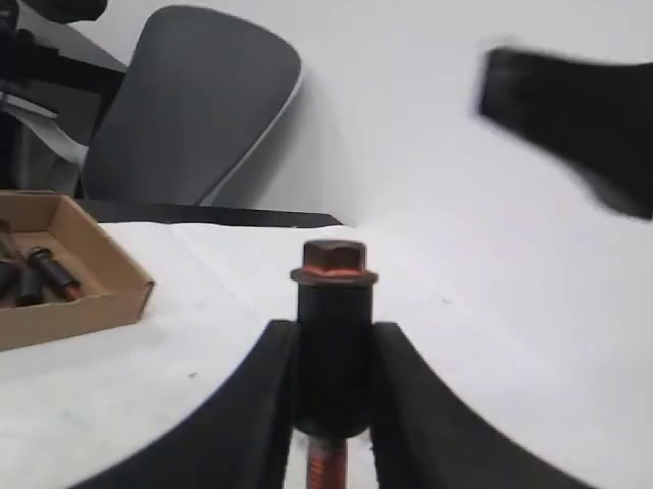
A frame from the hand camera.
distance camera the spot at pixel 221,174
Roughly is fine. 92 centimeters
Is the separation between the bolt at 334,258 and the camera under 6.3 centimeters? no
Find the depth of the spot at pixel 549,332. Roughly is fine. 68 centimeters
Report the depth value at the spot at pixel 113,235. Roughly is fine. 52 centimeters
